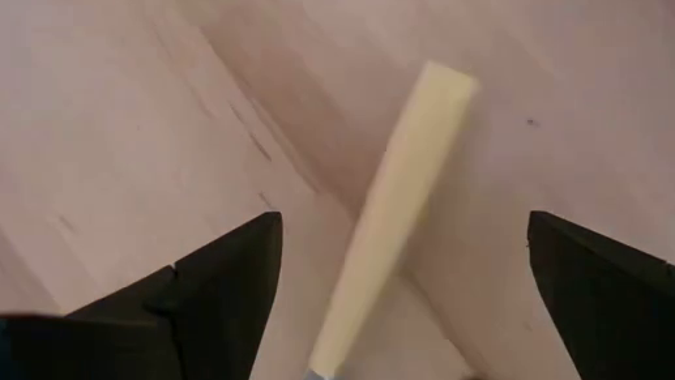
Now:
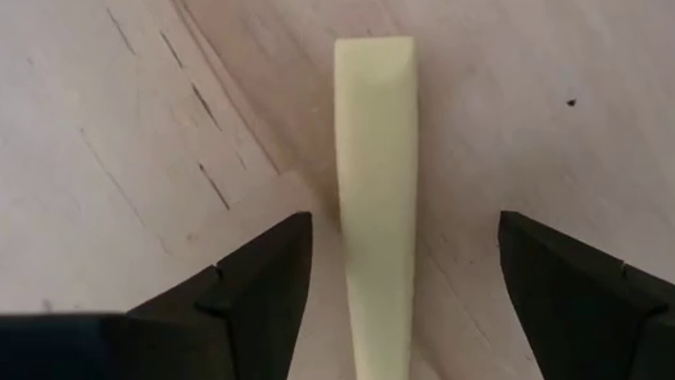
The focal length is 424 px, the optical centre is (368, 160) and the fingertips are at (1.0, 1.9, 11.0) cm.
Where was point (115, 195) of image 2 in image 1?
[201, 222]
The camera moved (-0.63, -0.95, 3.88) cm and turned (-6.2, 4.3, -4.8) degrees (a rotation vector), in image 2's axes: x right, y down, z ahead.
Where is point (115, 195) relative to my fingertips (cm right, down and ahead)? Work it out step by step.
Match in image 1: (201, 222)
Lens distortion: small
Corrected for the turn = (201, 222) rotated by (6.2, -4.3, 4.8) degrees = (162, 161)
Shift in x = 162 − 115 = 47 px
Pixels from centre = 162 − 368 = -206 px
Depth = (focal length × move right − pixels from centre × move ahead) / shift = (424 × (-0.63) − (-206) × 3.88) / 47 = (-267.12 − (-799.28)) / 47 = 532.16 / 47 = 11.3 cm
Right of the camera = (x − centre x) × depth / focal length = (115 − 368) × 11.3 / 424 = -6.7 cm
Down from the camera = (y − centre y) × depth / focal length = (195 − 160) × 11.3 / 424 = 0.9 cm
From the fingertips = (right, down, depth) − fingertips = (-6.7, 0.9, 11.3) − (1.0, 1.9, 11.0) = (-7.7, -1.0, 0.3) cm
Between the fingers? no
